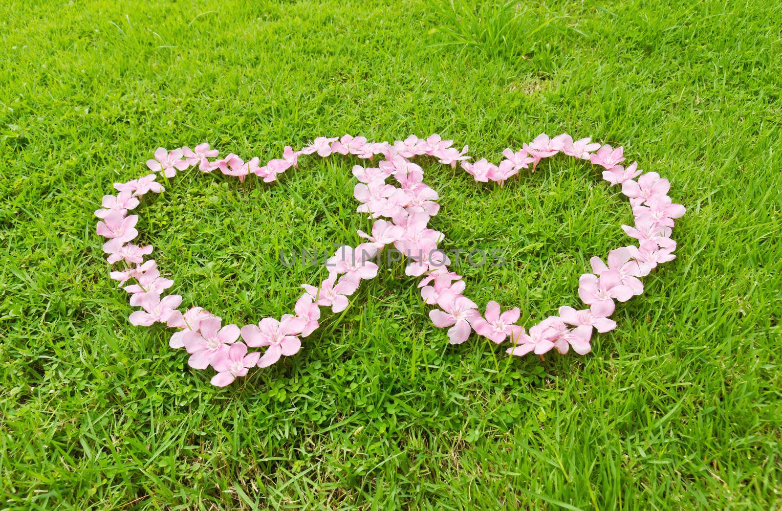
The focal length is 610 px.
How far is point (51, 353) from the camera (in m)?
0.461
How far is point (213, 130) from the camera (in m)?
0.653
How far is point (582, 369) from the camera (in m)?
0.443
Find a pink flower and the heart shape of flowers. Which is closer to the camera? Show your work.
Pink flower: at (275, 337), depth ≈ 44.7 cm
Heart shape of flowers: at (401, 233), depth ≈ 49.4 cm
Depths: 44.7 < 49.4
Answer: pink flower
